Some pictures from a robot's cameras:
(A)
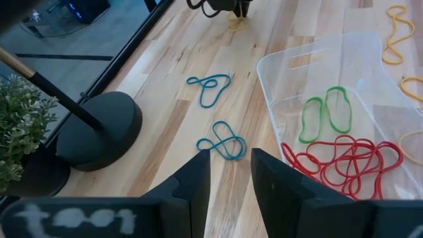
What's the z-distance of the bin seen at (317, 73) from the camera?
13.1 inches.
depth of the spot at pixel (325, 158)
10.1 inches.
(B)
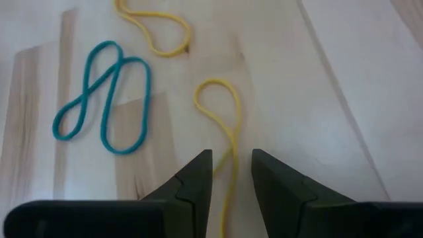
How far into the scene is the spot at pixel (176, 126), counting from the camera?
5.0 inches.
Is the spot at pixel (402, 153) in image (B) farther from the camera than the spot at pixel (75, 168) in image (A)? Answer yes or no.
No.
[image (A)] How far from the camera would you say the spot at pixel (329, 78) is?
12.7 inches.
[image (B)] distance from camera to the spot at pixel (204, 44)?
5.5 inches.
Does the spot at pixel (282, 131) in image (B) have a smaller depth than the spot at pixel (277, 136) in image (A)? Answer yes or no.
Yes.
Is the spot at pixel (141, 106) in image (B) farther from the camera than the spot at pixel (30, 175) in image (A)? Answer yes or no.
No.
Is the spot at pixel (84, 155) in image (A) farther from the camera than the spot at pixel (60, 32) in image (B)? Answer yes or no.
Yes.
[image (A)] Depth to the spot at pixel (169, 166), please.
12.2 inches.
